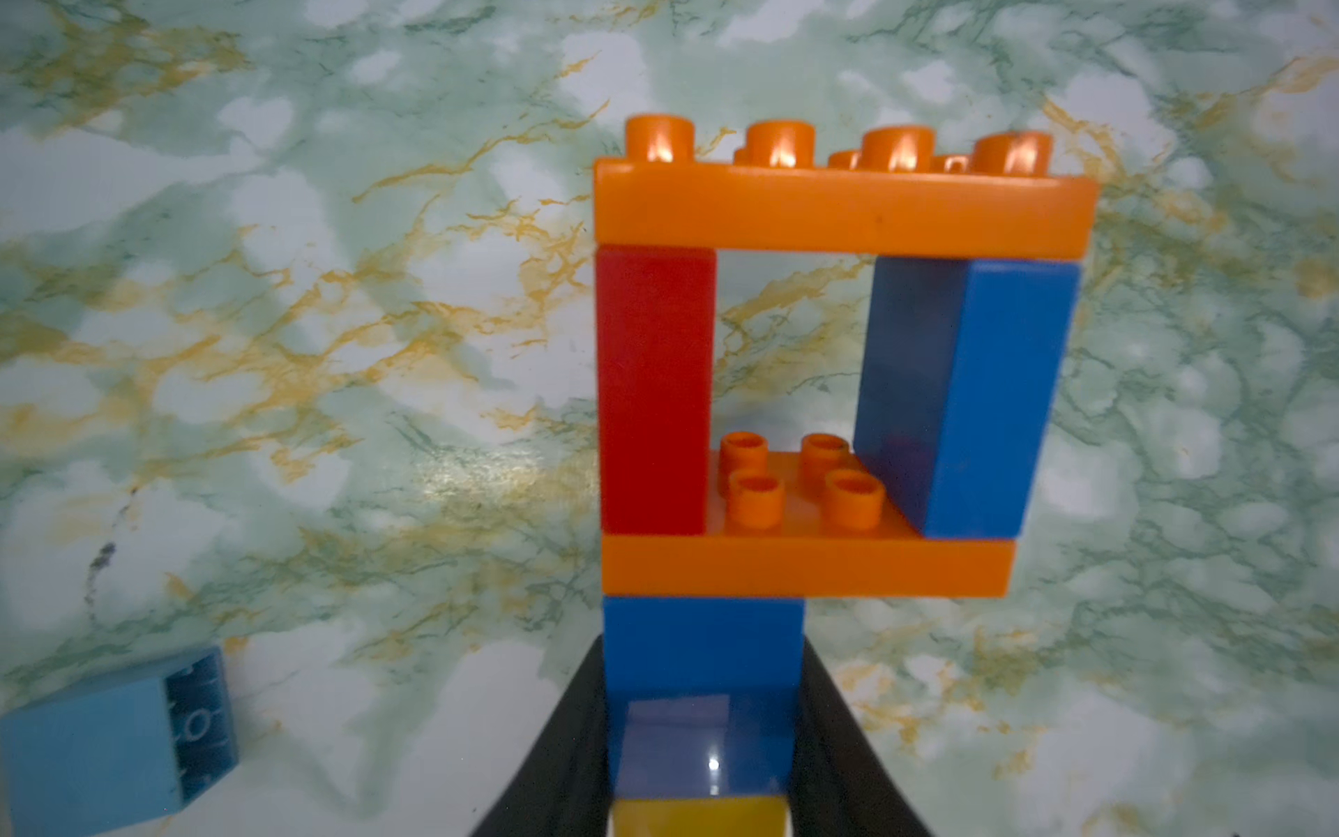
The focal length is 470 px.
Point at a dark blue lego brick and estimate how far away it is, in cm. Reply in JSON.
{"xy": [969, 323], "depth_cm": 6.3}
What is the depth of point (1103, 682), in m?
0.15
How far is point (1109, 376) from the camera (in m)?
0.15
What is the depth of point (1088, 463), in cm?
15.0
